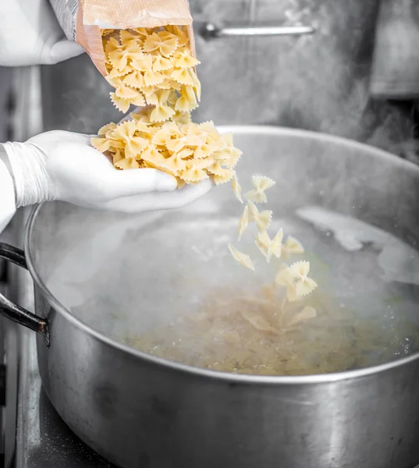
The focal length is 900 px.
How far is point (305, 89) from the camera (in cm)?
115.9
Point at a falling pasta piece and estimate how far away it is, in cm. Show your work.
Location: (243, 221)
Edges: (239, 239), (246, 206)
Size in the image = sqrt((246 - 239)^2 + (239 - 206)^2) = 34 px
Actual size ≈ 3.2 cm
Depth = focal length * actual size / size in the image = 900 * 3.2 / 34 = 84.7 cm
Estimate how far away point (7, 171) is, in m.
0.742
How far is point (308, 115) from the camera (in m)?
1.171
